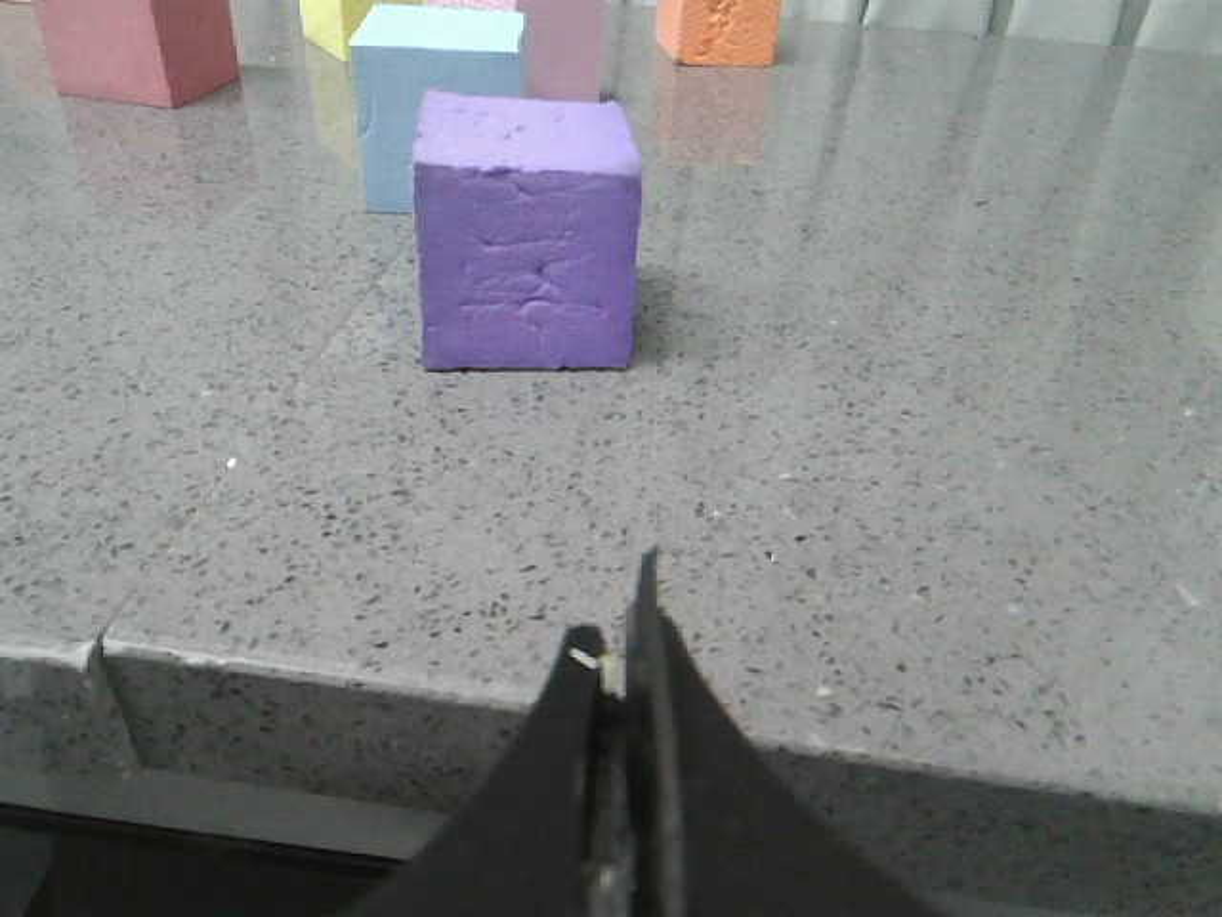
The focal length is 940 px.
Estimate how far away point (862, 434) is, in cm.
25.0
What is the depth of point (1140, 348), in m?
0.298
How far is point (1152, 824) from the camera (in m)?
0.166
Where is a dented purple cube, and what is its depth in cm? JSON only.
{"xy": [531, 234], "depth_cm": 24.4}
